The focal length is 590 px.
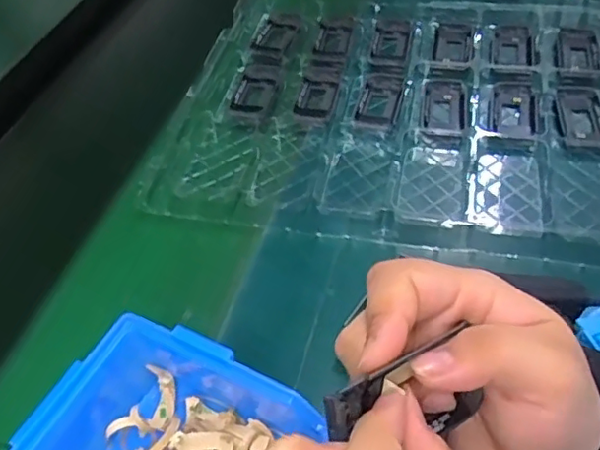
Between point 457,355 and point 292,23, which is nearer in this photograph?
point 457,355

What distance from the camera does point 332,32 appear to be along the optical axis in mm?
602

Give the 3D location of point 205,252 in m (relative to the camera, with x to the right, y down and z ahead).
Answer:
(-0.076, 0.022, 0.481)

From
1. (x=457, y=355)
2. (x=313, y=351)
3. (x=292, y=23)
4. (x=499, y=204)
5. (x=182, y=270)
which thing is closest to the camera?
(x=457, y=355)

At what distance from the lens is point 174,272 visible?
0.491m

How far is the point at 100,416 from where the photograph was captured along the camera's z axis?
1.148ft

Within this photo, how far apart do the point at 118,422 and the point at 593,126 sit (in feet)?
1.390

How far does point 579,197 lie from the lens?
17.09 inches

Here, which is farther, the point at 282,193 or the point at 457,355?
the point at 282,193

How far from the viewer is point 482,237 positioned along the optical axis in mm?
421

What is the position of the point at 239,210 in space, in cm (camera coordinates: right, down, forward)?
(-4.7, -1.2, 46.2)

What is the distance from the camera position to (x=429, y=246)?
1.391 ft

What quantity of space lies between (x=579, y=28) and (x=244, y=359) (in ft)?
1.466

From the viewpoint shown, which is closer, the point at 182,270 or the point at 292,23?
the point at 182,270

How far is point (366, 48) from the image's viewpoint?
22.76 inches

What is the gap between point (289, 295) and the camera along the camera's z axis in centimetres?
41.1

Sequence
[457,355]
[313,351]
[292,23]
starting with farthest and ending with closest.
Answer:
[292,23], [313,351], [457,355]

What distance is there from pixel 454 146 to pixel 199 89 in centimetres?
24.0

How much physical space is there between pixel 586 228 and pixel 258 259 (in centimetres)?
24.0

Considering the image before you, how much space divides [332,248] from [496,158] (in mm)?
157

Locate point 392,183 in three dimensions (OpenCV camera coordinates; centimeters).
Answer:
(7.5, -3.4, 46.7)

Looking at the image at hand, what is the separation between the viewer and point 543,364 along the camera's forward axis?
0.695ft

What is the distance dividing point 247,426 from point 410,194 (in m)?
0.214
